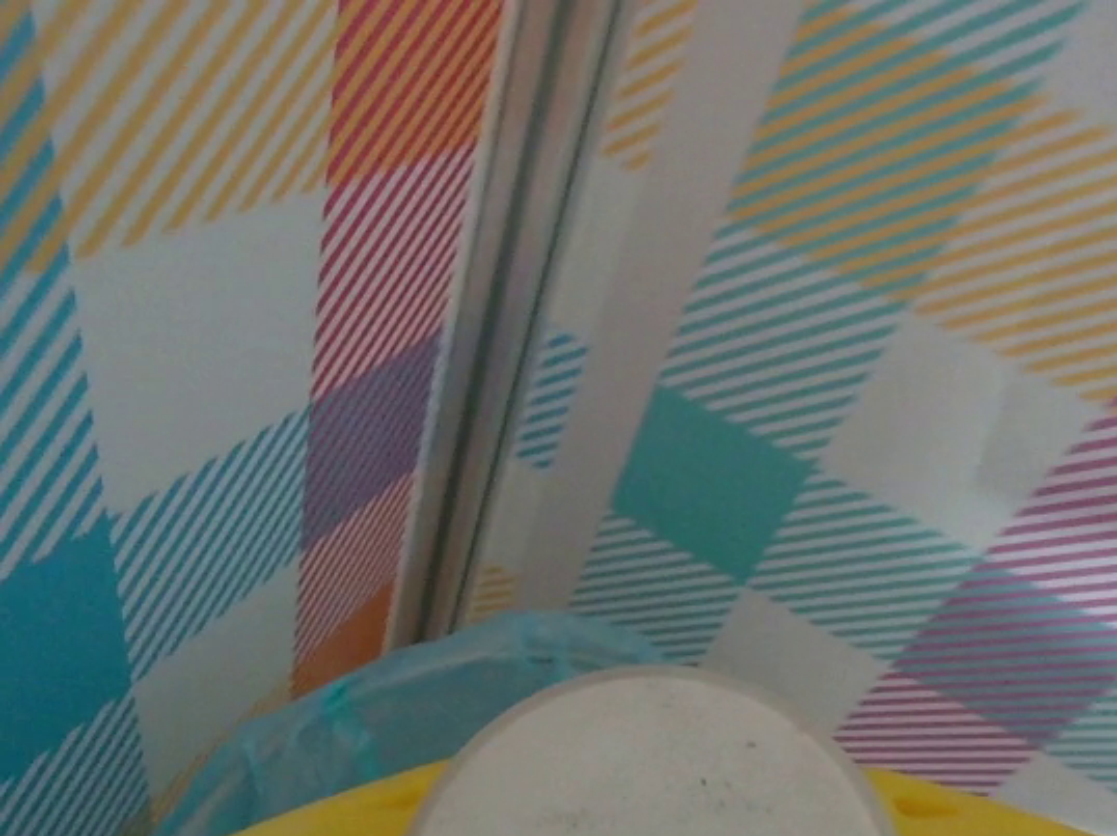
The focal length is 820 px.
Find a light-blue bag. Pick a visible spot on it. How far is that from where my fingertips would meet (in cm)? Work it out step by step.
Where the fingertips would meet: pixel (659, 808), depth ≈ 9.3 cm
Light-blue bag: pixel (399, 714), depth ≈ 30.1 cm
Ahead = object depth - fingertip depth = 30.1 - 9.3 = 20.8 cm
Right of the fingertips ≈ -9.5 cm
Down from the fingertips ≈ 4.4 cm
Straight-line distance = sqrt(ahead^2 + right^2 + down^2) = sqrt(20.8^2 + (-9.5)^2 + 4.4^2) = 23.3 cm
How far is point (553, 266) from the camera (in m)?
0.381
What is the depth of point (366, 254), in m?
0.296
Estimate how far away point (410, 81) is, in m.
0.266
